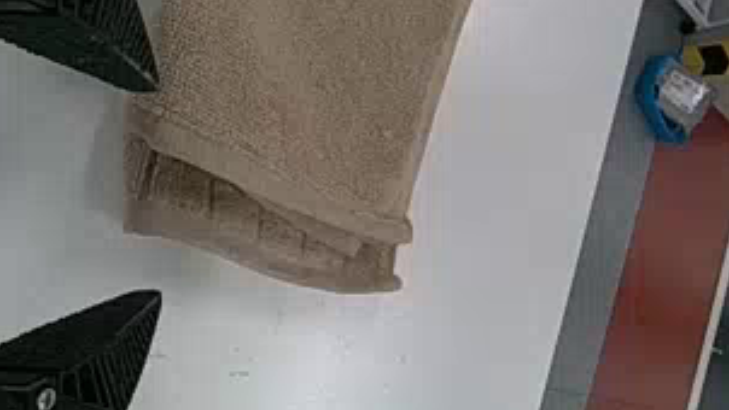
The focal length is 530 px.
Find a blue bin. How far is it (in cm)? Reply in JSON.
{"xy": [652, 126], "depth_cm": 196.7}
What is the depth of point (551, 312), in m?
0.426
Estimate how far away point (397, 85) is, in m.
0.306
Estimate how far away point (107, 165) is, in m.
0.236
